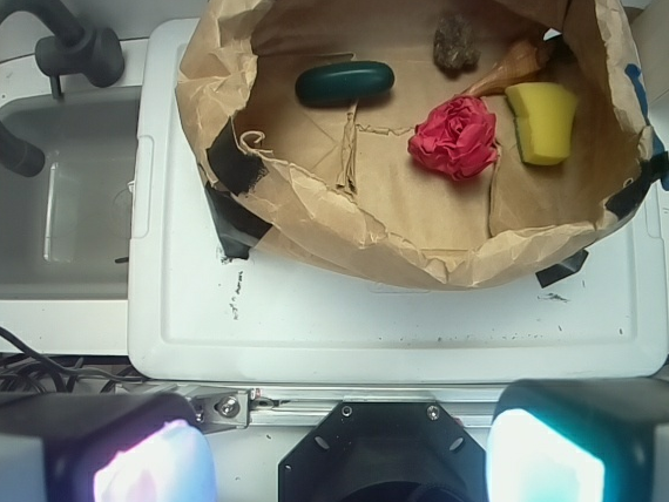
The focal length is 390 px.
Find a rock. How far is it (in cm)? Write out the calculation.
Location: (455, 46)
Opposite edges: (433, 43), (473, 43)
Span in pixels = 473 - 433 = 40 px
Actual span ≈ 2.9 cm
Distance from the camera = focal length * actual span / span in pixels = 390 * 2.9 / 40 = 28.3 cm
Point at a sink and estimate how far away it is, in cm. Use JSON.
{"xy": [46, 191], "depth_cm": 37.9}
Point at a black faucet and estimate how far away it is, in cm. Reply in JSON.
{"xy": [90, 56], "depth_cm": 29.2}
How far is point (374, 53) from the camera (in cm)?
29.6
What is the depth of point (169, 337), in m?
0.28
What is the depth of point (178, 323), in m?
0.28
